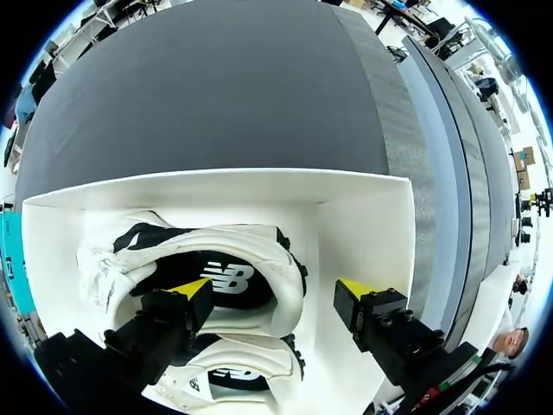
> Okay, the point at <128, 143> versus the sneaker seen at <215, 259>: which one's closer to the camera?
The sneaker seen at <215, 259>
> For the log: distance between the sneaker seen at <215, 259> and the point at <405, 135>?
13.6 inches
> what is distance of the point at <218, 364> to the camera
4.5 inches
> Which of these two is further from the camera: the point at <405, 135>, the point at <189, 288>?
The point at <405, 135>
> Camera-to-point at <193, 328> range?
2.7 inches
> how far away is the point at <218, 364> from the point at <128, 143>
11.9 inches
> In this photo, does the point at <232, 341> lie less than 2.5 inches from the point the shot was taken from?
No
> Looking at this photo, what's the depth of the point at <346, 95>?
9.0 inches
